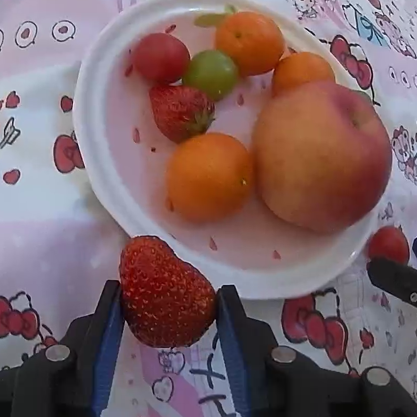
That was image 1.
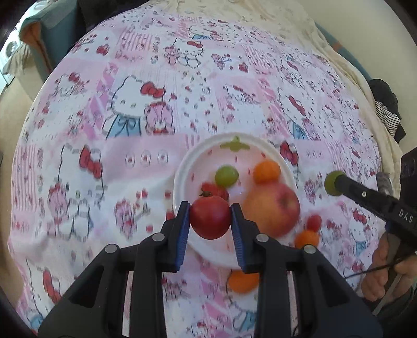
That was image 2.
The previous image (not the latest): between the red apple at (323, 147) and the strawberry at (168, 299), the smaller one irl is the strawberry.
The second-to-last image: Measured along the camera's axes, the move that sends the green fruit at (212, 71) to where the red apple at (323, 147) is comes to 0.042 meters to the right, 0.052 meters down and 0.043 meters back.
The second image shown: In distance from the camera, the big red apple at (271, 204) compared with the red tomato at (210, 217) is farther.
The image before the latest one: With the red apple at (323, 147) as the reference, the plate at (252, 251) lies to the left in the picture.
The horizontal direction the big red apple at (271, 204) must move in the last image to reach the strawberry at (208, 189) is left.
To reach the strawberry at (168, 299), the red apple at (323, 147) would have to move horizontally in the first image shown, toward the left.
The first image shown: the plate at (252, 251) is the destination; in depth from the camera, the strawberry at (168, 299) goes farther
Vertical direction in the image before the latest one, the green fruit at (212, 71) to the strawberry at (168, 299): down.
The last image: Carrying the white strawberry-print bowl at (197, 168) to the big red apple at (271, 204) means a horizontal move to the right in the frame.
